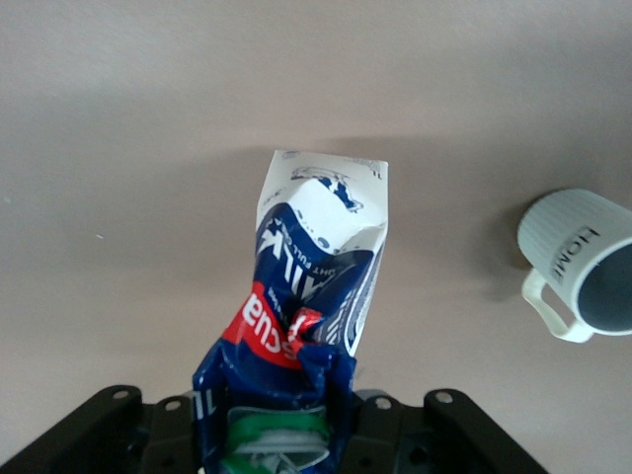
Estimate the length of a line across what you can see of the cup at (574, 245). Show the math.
True span: about 12.2 cm
Opposite edges: (574, 189), (574, 341)
Span in the image = 341 - 189 = 152 px
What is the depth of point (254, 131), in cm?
31.1
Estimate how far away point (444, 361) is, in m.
0.414
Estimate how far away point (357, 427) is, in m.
0.105
